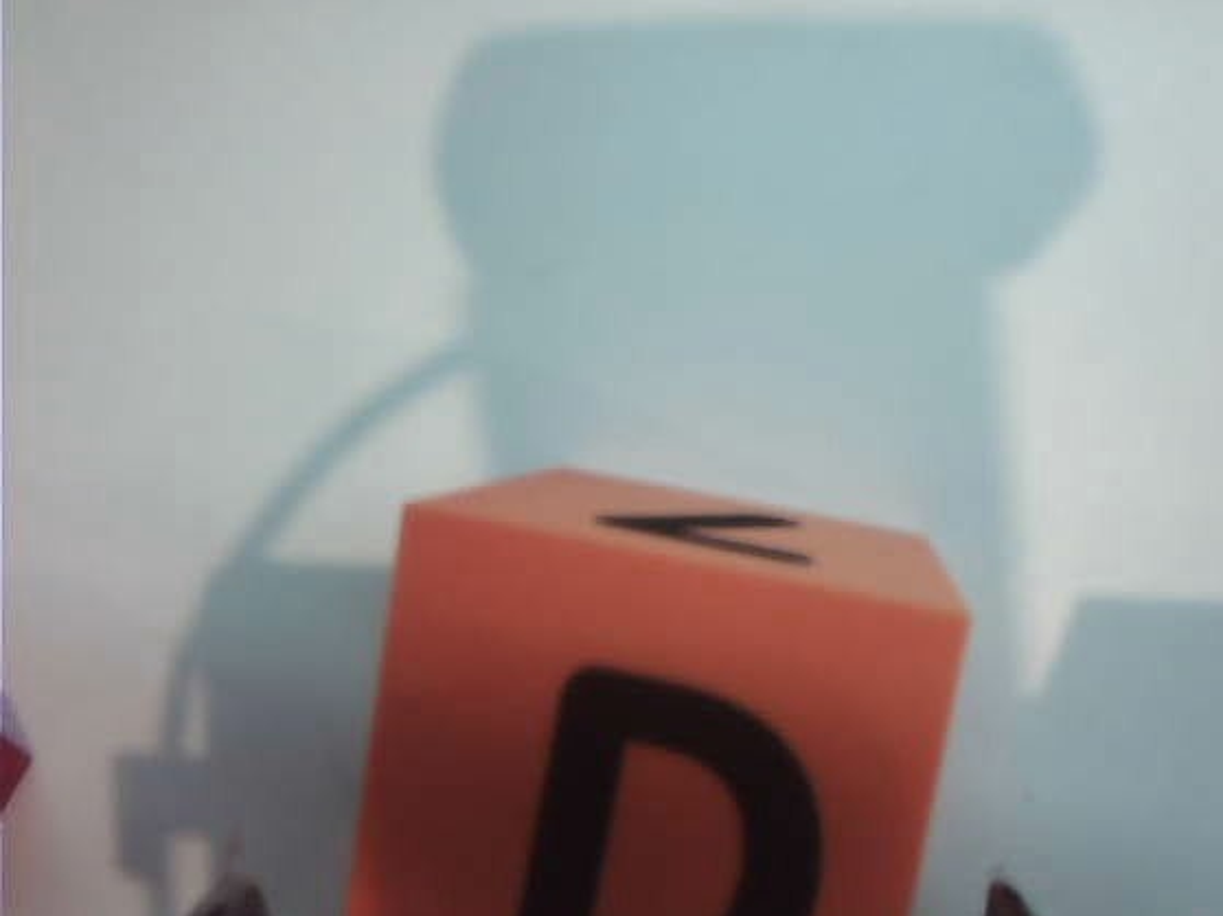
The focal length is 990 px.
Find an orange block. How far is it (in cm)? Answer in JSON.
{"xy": [665, 708], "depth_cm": 8.7}
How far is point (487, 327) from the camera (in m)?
0.139
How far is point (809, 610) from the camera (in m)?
0.085
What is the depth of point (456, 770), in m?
0.089
